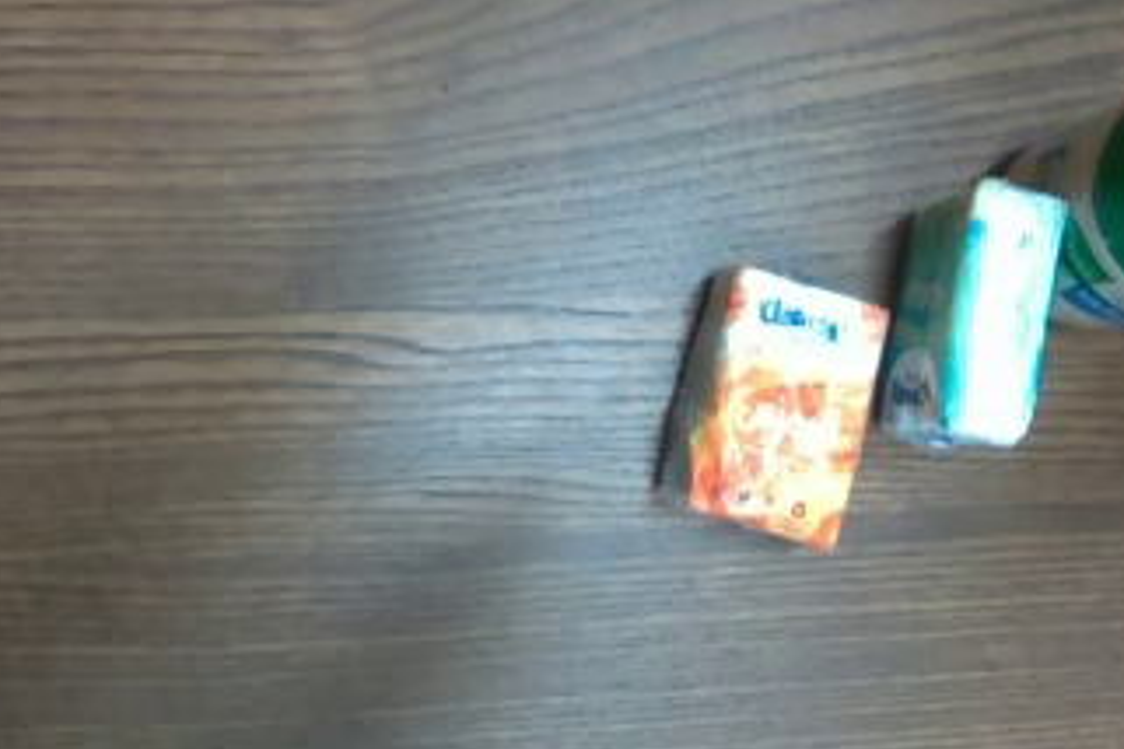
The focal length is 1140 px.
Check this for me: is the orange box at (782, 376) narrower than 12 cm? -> yes
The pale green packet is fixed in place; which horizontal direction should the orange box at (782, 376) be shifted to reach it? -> right
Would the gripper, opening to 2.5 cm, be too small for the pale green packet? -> yes
